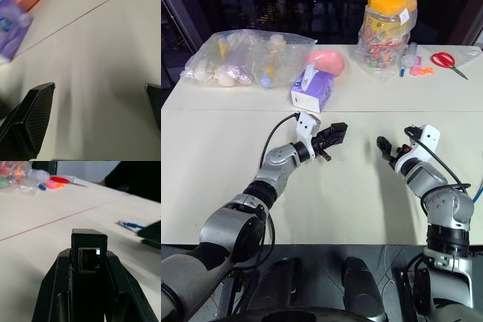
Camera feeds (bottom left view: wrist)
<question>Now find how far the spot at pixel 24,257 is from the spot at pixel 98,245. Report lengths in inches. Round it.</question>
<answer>Approximately 4 inches.</answer>
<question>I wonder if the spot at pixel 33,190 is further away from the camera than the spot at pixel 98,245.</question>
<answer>Yes</answer>
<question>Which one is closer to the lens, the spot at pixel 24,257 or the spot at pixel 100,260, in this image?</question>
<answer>Going with the spot at pixel 100,260.</answer>
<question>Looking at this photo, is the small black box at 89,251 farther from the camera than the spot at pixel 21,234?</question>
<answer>No</answer>
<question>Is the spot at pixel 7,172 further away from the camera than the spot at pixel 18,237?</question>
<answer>Yes</answer>
